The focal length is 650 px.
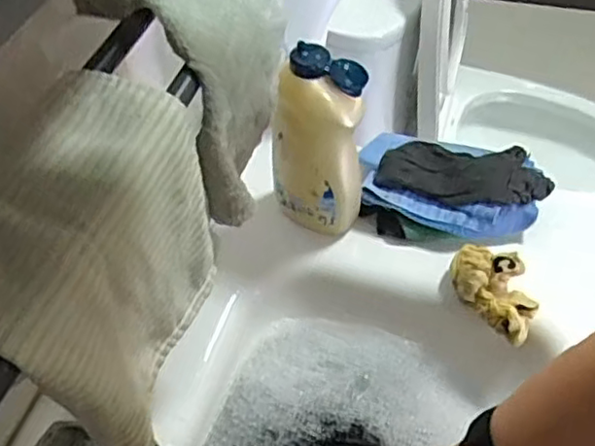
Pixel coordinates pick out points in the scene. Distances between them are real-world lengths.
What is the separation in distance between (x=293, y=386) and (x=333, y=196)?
0.562 ft

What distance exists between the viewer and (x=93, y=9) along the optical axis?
42.0cm

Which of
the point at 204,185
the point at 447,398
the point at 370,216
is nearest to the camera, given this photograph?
the point at 204,185

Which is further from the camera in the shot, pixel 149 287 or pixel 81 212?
pixel 149 287

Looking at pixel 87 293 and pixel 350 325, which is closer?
pixel 87 293

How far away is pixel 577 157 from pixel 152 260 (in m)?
1.177

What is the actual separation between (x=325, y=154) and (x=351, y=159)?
2.3cm

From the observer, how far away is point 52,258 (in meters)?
0.307

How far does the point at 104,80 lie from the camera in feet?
1.221

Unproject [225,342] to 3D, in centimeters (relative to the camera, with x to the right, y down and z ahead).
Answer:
(-6.3, 10.6, 59.1)

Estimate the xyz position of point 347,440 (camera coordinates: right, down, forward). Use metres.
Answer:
(0.043, 0.186, 0.557)

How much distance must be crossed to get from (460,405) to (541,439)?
0.182 m

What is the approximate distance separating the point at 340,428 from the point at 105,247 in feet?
1.032

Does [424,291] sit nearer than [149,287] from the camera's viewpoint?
No

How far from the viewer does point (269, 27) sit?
1.471ft

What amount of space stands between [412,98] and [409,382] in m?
0.619

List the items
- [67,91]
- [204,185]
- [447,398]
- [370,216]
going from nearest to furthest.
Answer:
[67,91] < [204,185] < [447,398] < [370,216]

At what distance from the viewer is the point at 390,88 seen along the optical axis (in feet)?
3.489

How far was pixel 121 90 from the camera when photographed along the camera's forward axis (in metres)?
0.368

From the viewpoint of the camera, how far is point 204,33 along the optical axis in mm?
391

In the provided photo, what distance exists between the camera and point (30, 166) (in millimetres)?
337

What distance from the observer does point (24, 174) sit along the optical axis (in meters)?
0.334

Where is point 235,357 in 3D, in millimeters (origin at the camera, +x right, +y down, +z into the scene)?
(-54, 120, 594)
